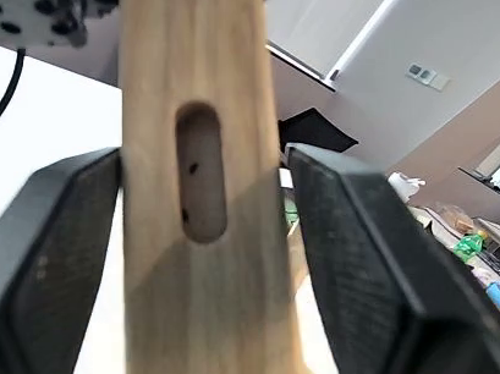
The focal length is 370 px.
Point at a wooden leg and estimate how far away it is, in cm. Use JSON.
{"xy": [212, 329], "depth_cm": 8.7}
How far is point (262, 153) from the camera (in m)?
0.096
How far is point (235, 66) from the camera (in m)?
0.101
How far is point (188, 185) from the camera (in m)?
0.096
